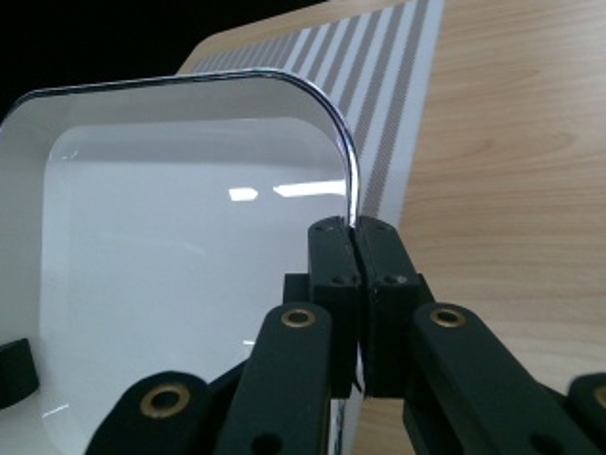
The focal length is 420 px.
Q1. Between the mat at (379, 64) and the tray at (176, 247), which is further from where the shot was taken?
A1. The mat

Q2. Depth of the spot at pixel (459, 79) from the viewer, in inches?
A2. 11.5 in

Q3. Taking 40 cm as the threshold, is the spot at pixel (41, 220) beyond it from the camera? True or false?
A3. False

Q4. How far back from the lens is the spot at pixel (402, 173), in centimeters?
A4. 26.3 cm

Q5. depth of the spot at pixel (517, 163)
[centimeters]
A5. 23.0 cm

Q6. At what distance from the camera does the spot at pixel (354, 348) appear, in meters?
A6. 0.077 m

